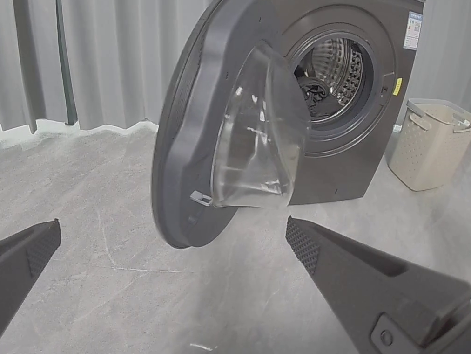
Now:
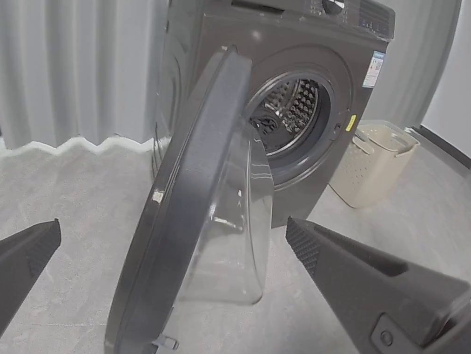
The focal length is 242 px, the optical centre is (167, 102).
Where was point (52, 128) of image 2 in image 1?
[122, 112]
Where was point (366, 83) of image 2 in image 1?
[406, 44]
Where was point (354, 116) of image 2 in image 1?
[400, 80]
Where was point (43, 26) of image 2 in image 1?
[114, 19]
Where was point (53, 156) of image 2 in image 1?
[122, 135]
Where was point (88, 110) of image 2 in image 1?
[154, 94]
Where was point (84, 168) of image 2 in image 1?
[149, 144]
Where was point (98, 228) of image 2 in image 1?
hidden
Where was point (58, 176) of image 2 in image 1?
[126, 151]
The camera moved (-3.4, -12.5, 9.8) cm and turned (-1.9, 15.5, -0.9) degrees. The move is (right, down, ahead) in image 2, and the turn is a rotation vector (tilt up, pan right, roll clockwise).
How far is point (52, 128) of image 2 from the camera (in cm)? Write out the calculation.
Same point in image 1: (122, 112)
Lens distortion: too large to triangulate
Estimated depth ≈ 104.9 cm
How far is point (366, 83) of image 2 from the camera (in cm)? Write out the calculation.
Same point in image 1: (406, 44)
Lens distortion: too large to triangulate
Estimated depth ≈ 57.9 cm
